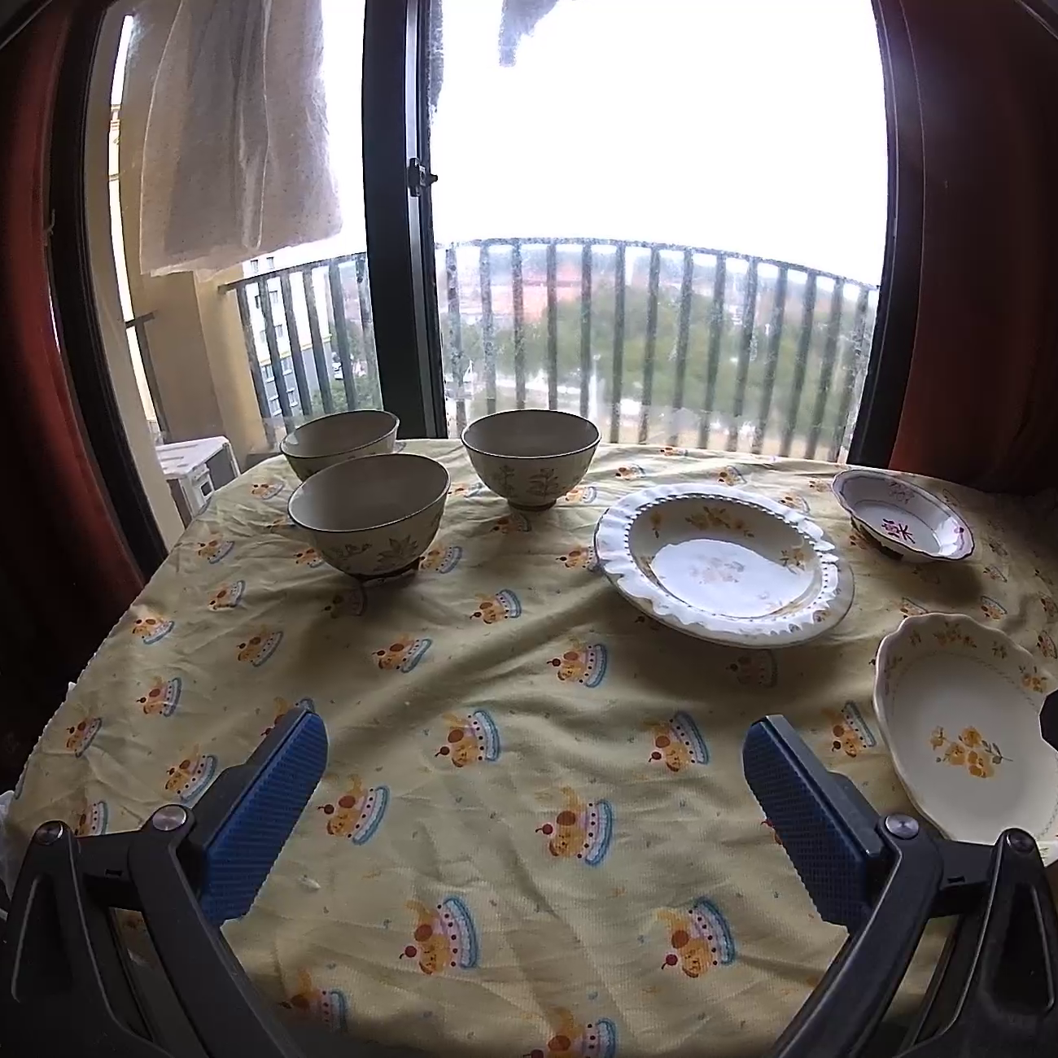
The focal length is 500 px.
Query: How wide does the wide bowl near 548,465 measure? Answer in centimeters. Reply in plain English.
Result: Something like 10.4 cm.
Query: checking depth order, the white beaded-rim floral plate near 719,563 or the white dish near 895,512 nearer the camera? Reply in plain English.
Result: The white beaded-rim floral plate, it seems.
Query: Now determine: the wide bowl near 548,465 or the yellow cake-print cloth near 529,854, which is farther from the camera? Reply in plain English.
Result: The wide bowl is farther.
